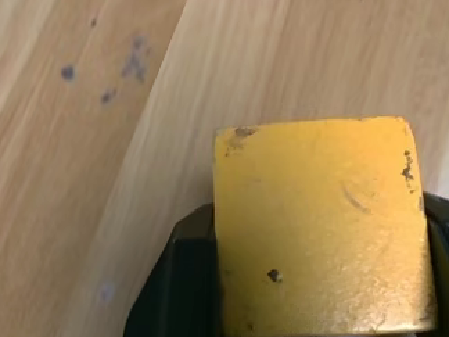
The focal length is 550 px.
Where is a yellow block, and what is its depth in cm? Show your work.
Pixel: (323, 246)
Endpoints: (313, 121), (330, 335)
Size in the image = √((330 − 313)² + (335 − 121)²) = 215 px
Physical size ≈ 4.0 cm
Distance from the camera = focal length × physical size ÷ size in the image = 550 × 4.0 ÷ 215 = 10.2 cm
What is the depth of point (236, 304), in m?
0.10
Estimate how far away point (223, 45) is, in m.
0.15
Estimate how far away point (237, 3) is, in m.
0.16
